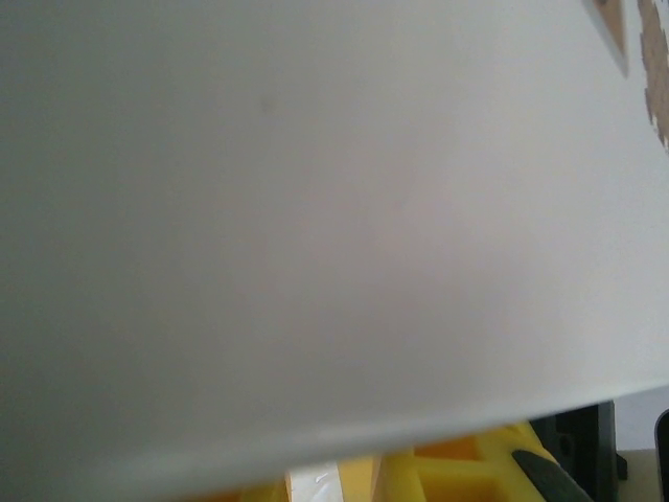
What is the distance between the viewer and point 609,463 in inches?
5.31

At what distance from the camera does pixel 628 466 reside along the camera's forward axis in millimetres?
137

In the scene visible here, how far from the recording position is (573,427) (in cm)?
14.5

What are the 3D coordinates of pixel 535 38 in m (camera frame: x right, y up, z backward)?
(0.047, 0.049, -0.091)

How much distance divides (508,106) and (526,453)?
0.213 ft

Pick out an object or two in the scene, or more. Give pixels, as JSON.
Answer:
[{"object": "box wall", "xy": [314, 209]}]

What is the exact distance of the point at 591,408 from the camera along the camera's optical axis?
0.473ft

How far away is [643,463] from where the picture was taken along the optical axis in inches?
5.25

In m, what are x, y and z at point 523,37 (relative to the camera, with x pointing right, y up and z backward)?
(0.043, 0.047, -0.089)

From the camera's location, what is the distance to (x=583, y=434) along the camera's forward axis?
5.61 inches

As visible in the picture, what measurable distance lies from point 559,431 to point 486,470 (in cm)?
11.0

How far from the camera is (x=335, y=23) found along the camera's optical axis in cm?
6.3

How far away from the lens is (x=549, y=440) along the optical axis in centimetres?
13.7
